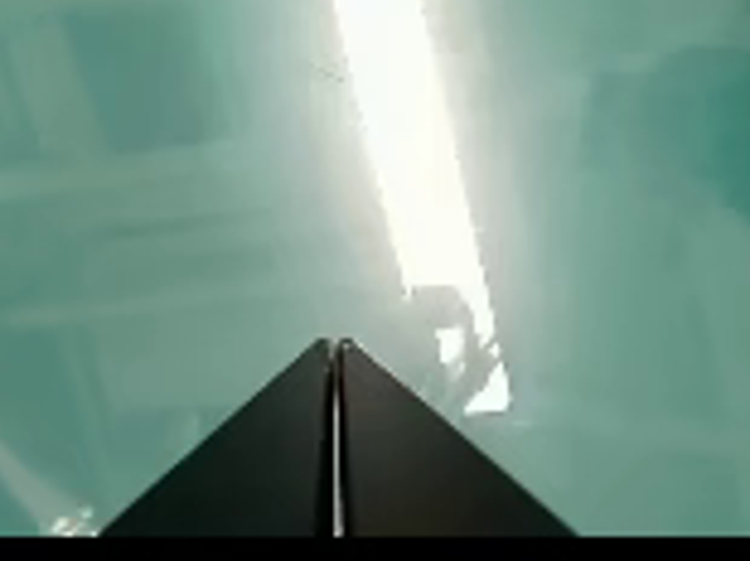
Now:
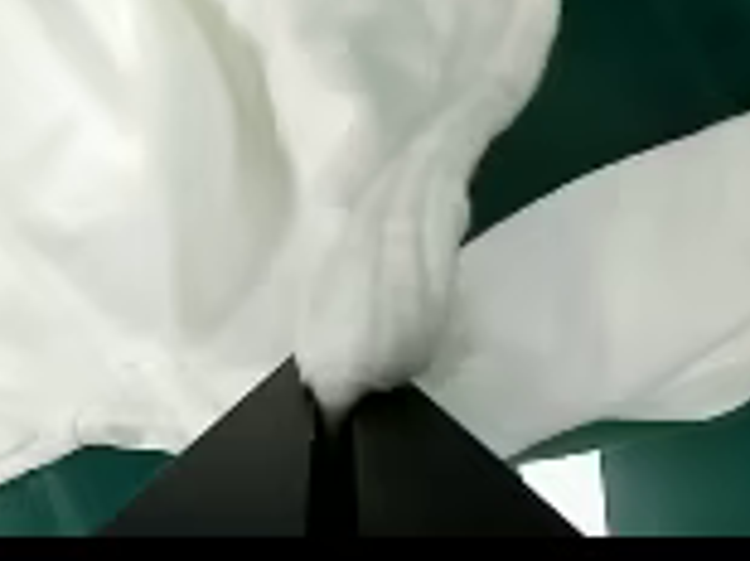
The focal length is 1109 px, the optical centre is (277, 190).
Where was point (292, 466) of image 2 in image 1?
on the gripper
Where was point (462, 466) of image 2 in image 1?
on the gripper
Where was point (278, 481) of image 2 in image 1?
on the gripper
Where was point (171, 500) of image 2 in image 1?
on the gripper
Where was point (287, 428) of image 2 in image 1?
on the gripper
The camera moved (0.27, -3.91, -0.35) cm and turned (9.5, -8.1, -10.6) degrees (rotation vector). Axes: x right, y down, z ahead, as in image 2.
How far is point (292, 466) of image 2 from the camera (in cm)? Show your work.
In image 1: it moves with the camera, so can't triangulate
Estimated depth ~ 14.2 cm
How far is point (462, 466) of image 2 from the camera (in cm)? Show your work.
In image 1: it moves with the camera, so can't triangulate
Estimated depth ~ 14.1 cm
